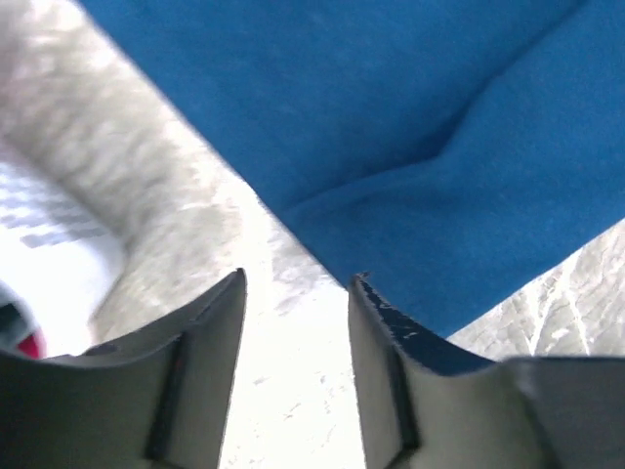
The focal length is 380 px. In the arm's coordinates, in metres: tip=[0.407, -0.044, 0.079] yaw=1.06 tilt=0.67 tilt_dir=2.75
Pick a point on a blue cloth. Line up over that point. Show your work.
Blue cloth: at (435, 142)
Spot straight below the gripper: (312, 242)
Gap right in the image ≈ 0.063 m
Gap up in the image ≈ 0.055 m
Image right, in the arm's axes = (cos(yaw), sin(yaw)) = (cos(1.06), sin(1.06)) = (0.489, 0.872)
Image up, in the arm's axes = (-sin(yaw), cos(yaw)) = (-0.872, 0.489)
Move = gap right × image right + gap up × image up = 0.063 × (0.489, 0.872) + 0.055 × (-0.872, 0.489) = (-0.017, 0.082) m
Goal = tip + move = (0.407, -0.044) + (-0.017, 0.082) = (0.390, 0.038) m
Length of the move = √((-0.017)² + 0.082²) = 0.084 m
Lined up before the move (within 0.02 m)? 0.084 ≥ 0.02, so no
